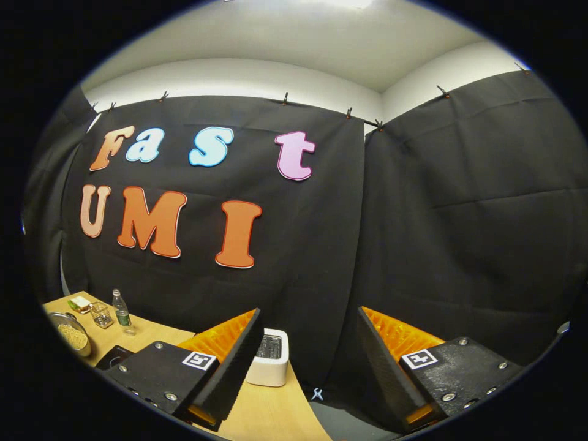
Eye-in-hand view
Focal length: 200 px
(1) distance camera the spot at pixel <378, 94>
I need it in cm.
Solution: About 160.4 centimeters.
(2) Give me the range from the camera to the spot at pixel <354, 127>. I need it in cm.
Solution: About 90.6 centimeters.
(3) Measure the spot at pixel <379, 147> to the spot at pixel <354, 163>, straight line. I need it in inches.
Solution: About 7.7 inches.
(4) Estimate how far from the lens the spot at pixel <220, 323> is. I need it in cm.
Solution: About 69.4 centimeters.
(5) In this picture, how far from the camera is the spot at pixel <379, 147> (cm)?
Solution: About 88.3 centimeters.
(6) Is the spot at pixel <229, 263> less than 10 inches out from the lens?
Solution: No.
